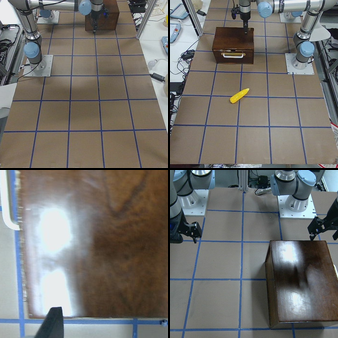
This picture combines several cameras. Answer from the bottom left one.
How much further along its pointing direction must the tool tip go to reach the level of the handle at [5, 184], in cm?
13.4
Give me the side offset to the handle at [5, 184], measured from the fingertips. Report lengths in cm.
14.9 to the left
